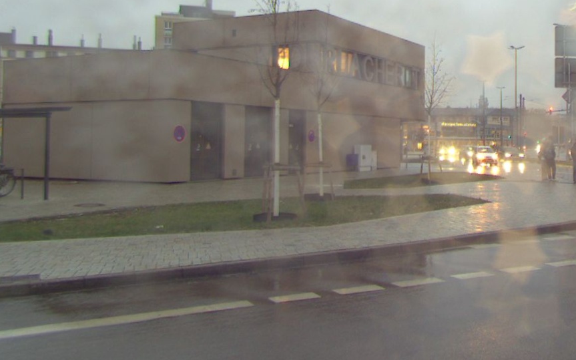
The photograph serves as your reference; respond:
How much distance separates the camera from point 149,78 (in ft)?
79.9

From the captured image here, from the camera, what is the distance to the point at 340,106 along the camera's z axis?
33.5 metres

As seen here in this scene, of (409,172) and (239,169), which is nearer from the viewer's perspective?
(239,169)

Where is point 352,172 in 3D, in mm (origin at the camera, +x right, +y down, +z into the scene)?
(2783, -278, 28348)

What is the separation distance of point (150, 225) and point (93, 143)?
47.5 ft

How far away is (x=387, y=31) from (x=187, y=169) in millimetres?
17555

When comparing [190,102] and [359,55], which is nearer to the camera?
[190,102]

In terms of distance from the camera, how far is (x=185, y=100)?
24660 mm

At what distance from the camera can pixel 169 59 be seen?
24.0m

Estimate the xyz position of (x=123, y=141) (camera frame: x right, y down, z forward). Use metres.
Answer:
(-5.81, -1.38, 25.30)

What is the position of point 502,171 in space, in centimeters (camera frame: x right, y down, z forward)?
(935, -27, 2780)

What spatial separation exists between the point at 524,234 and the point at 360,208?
5.13 m

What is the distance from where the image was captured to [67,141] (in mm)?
26958

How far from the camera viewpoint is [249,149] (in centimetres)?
2821

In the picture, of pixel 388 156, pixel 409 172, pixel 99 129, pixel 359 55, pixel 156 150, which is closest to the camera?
pixel 156 150

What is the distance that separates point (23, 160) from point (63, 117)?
8.99ft

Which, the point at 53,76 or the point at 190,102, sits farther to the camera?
the point at 53,76

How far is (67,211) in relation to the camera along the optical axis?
1701 centimetres

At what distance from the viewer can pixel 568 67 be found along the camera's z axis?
24329 mm

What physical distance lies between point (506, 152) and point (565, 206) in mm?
50726

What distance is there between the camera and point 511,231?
407 inches

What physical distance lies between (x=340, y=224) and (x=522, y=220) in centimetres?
311

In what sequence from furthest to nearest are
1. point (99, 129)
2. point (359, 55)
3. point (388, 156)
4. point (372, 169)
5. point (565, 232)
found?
point (388, 156) > point (359, 55) > point (372, 169) > point (99, 129) > point (565, 232)
